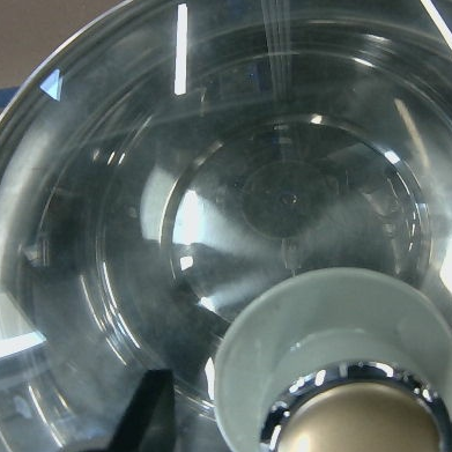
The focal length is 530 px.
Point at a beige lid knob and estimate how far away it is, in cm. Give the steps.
Position in the image: (365, 421)
Endpoints: (289, 421), (432, 421)
Size in pixels = 432 - 289 = 143 px
Physical size: about 3.2 cm
Depth = focal length * physical size / size in pixels = 530 * 3.2 / 143 = 11.9 cm
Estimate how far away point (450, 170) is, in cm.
25.4
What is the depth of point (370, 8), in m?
0.169
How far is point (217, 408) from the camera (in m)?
0.144
